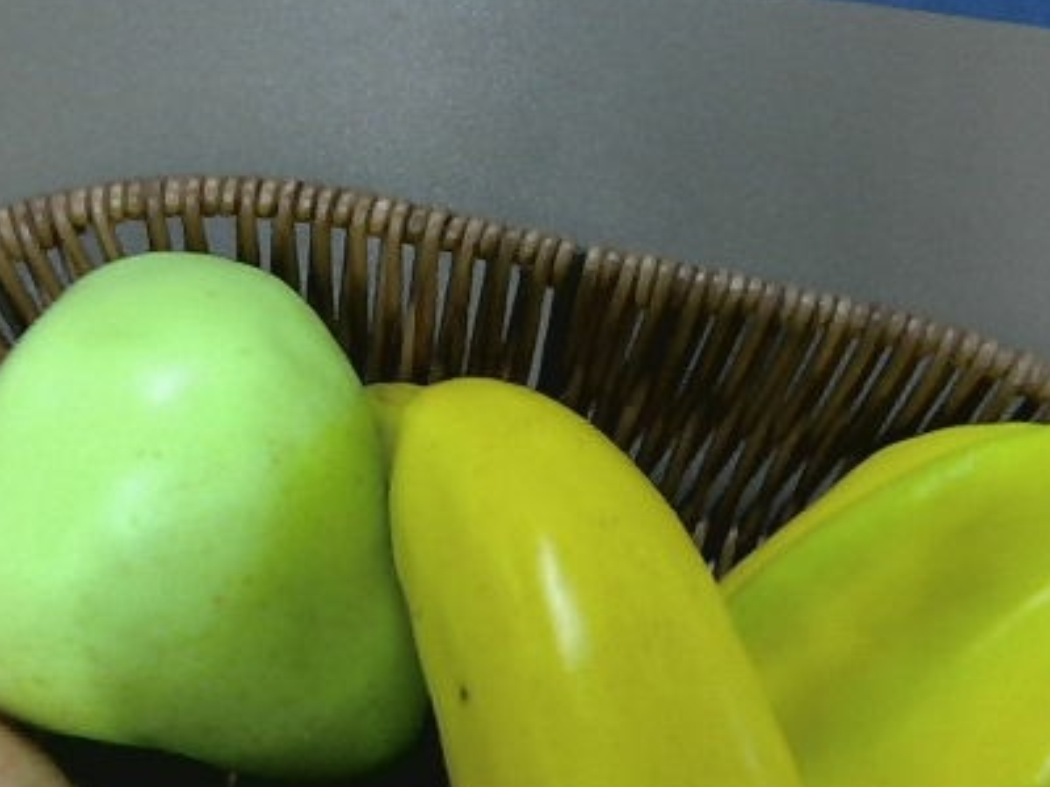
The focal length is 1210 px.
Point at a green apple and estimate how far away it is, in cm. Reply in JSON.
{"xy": [145, 560], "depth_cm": 15.7}
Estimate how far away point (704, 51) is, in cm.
26.5
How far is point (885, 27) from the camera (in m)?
0.269
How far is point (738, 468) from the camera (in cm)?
22.2
